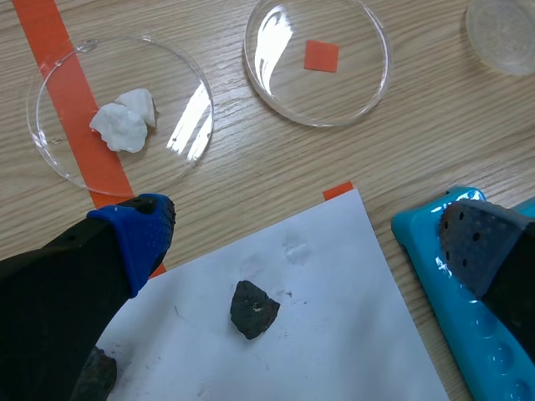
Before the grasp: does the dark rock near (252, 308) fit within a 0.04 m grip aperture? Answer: yes
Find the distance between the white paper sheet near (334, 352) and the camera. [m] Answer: approx. 0.185 m
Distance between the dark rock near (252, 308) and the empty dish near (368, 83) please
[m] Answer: approx. 0.159 m
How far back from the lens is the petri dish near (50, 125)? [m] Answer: approx. 0.176 m
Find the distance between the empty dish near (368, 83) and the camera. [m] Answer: approx. 0.215 m
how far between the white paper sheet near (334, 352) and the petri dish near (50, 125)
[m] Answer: approx. 0.200 m
